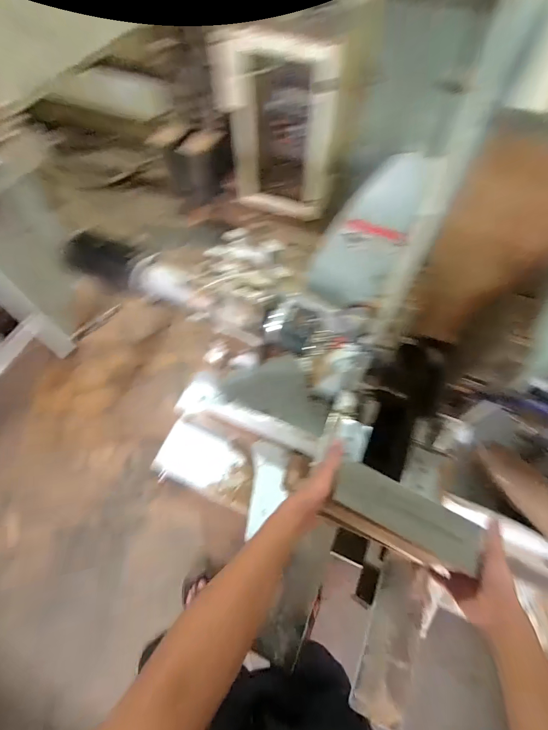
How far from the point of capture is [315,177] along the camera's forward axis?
1.673m

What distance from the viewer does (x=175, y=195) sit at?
1.889 metres

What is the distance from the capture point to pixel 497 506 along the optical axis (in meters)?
0.734

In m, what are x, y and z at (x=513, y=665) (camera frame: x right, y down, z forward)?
(0.281, 0.352, 0.393)

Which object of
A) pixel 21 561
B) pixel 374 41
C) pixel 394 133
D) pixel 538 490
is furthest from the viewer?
pixel 394 133

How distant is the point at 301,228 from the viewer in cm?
186.3

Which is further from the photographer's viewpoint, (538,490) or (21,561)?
(21,561)

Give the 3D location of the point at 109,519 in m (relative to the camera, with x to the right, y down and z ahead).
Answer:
(-0.654, 0.612, 1.331)

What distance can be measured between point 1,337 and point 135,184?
1.035 m

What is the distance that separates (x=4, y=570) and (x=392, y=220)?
1846mm

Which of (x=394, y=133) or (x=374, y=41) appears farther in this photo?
(x=394, y=133)

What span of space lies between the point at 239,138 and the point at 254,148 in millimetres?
83

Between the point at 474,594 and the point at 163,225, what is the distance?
6.794 ft

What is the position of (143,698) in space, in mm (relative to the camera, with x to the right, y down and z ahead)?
(-102, 259, 261)

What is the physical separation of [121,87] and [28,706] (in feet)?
8.895

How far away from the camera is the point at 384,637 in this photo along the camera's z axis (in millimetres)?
538

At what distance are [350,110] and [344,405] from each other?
6.584 ft

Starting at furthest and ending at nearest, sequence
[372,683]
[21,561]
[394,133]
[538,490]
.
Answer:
[394,133], [21,561], [538,490], [372,683]

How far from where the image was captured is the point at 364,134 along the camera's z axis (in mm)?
1993

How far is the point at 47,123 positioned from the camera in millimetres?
1855

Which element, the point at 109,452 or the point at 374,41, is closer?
the point at 109,452

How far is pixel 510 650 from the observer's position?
403 mm

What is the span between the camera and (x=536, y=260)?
0.507 meters
